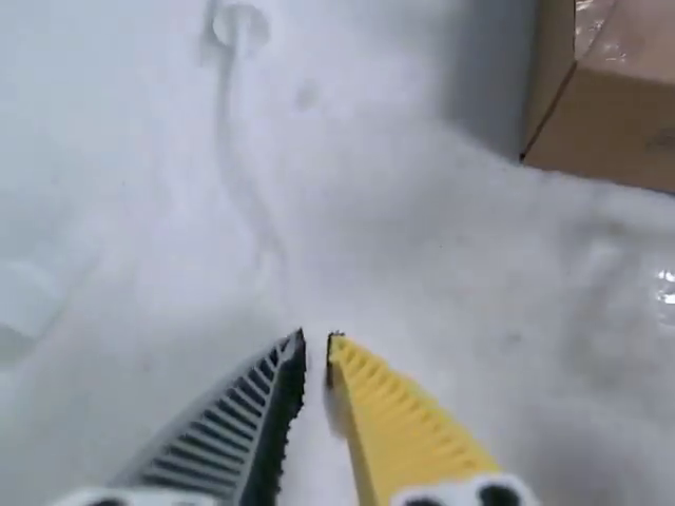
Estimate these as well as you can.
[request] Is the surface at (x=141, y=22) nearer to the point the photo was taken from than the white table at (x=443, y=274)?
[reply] no
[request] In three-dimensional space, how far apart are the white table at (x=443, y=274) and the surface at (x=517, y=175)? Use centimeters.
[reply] Best guess: 5.5 cm.
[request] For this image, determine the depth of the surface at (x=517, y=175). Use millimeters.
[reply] About 194 mm.
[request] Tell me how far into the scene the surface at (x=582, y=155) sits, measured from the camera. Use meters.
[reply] About 0.186 m from the camera.
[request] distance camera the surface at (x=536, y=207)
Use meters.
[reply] Around 0.188 m.
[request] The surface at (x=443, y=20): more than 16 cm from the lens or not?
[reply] yes
